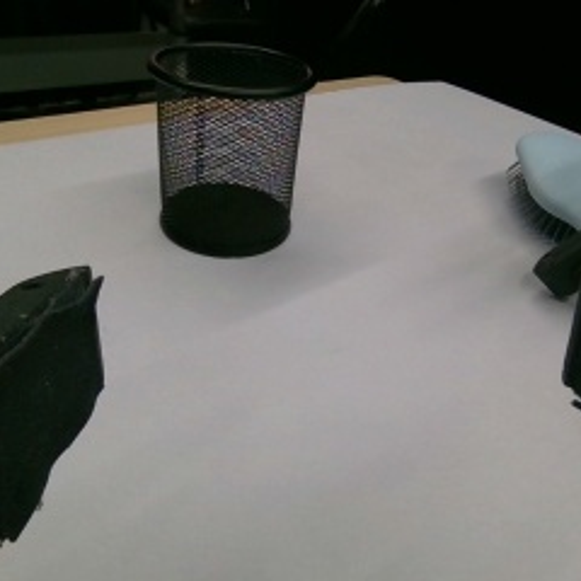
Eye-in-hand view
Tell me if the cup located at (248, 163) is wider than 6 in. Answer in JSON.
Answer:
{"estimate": false}
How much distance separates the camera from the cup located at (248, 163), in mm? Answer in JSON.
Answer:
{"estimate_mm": 279}
